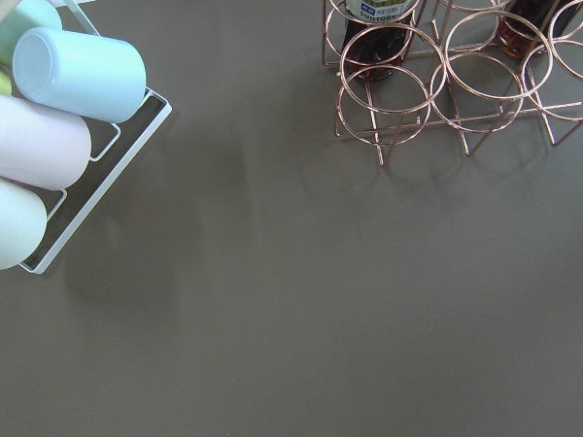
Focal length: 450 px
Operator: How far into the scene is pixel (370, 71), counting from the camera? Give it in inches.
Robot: 18.8 inches
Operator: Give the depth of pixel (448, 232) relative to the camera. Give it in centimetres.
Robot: 45.2 centimetres
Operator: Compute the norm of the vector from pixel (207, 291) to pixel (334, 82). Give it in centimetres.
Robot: 26.7 centimetres
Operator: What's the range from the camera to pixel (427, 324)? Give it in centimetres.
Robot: 43.0 centimetres
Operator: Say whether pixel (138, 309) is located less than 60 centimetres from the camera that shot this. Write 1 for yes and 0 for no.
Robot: 1
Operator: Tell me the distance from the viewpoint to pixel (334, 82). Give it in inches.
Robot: 19.9 inches
